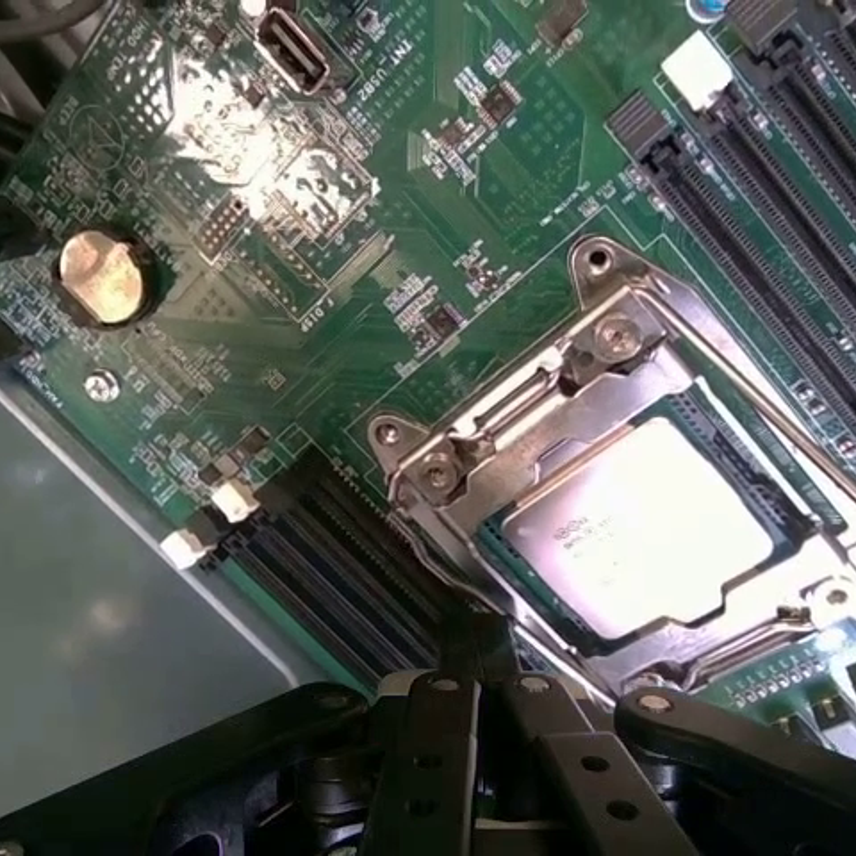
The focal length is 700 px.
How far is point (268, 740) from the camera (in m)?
0.093
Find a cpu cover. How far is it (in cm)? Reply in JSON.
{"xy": [557, 386], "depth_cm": 13.4}
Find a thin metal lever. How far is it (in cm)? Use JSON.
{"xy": [518, 412], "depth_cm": 13.8}
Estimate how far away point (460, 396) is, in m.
0.146
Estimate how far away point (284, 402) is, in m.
0.156
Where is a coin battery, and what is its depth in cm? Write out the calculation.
Position in the image: (104, 277)
Opposite edges: (77, 233), (145, 315)
Size in pixels = √((145 - 77)² + (315 - 233)²) = 107 px
Physical size ≈ 2.1 cm
Distance from the camera = focal length × physical size / size in pixels = 700 × 2.1 / 107 = 13.7 cm
